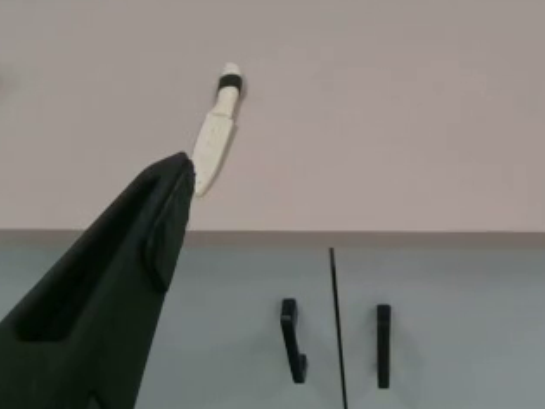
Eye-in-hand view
camera range to the spot at (480, 64): 0.544 metres.
the spot at (28, 35) camera range: 0.697 metres.
distance the spot at (438, 111) to the spot at (480, 64): 0.096 metres.
deeper object, the spot at (417, 96) vs the spot at (64, 37): The spot at (64, 37).
distant one of the spot at (161, 19), the spot at (469, 318): The spot at (161, 19).
distance camera to the spot at (438, 111): 0.495 metres.
real distance the spot at (161, 19) to the spot at (417, 96): 0.331 metres.
